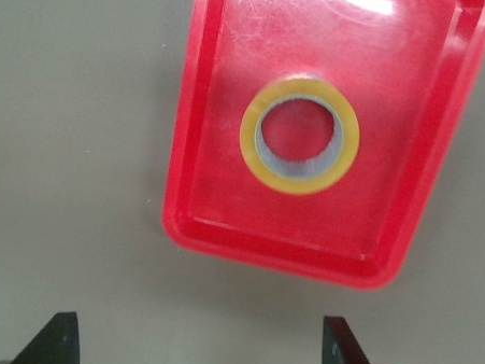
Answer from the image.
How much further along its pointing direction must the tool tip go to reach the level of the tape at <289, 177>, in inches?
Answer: 10.0 in.
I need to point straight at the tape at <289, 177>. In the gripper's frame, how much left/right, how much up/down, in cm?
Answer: Right: 7.1 cm and up: 2.7 cm.
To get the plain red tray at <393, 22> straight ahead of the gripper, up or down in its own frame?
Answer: Up.
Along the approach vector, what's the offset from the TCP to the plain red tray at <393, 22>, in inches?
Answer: 9.8 in.
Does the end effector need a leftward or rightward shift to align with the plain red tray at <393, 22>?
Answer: Right.
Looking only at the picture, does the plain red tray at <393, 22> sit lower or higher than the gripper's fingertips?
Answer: Higher.
